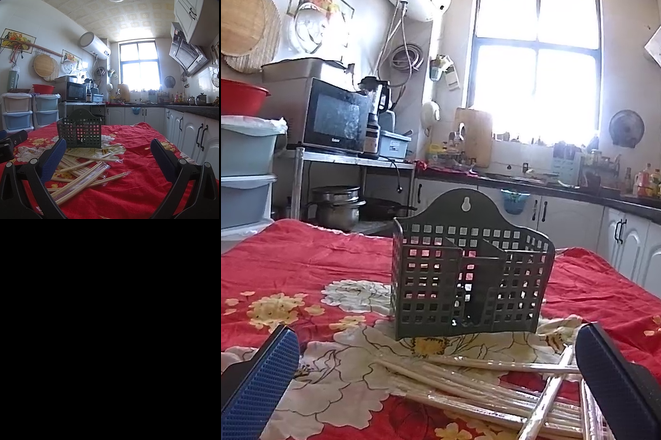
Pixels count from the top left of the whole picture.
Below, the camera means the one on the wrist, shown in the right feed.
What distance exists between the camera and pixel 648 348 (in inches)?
14.23

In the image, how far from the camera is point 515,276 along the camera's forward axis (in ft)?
1.193

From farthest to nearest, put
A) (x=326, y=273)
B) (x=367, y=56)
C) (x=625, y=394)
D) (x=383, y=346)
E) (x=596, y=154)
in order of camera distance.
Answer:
(x=596, y=154), (x=367, y=56), (x=326, y=273), (x=383, y=346), (x=625, y=394)

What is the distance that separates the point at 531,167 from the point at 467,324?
237.3cm

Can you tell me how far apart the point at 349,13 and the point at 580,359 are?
2250 millimetres

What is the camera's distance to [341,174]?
6.798ft

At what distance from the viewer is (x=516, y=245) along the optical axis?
1.429 feet

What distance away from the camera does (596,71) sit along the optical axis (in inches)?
96.49

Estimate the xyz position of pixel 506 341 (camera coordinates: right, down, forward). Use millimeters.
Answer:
(72, 132, 348)

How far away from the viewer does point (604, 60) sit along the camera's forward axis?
2.375 metres

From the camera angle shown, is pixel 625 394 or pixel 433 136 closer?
pixel 625 394

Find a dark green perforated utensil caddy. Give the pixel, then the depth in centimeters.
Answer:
(471, 285), 36.5 centimeters

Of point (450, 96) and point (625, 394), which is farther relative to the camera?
point (450, 96)

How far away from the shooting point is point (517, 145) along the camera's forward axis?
2623 mm

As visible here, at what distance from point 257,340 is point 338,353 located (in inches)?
3.45

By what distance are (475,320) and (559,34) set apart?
2.965 meters

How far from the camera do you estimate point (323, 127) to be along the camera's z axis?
122.5 cm

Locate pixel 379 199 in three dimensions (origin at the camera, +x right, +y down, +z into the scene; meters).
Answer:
(-0.414, -0.140, 2.252)
